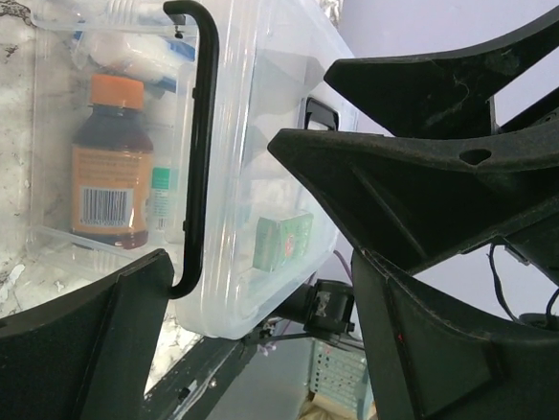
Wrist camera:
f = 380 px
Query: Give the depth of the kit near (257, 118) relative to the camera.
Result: That's 15.4 cm.
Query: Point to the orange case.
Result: This image doesn't seem to have an orange case in it.
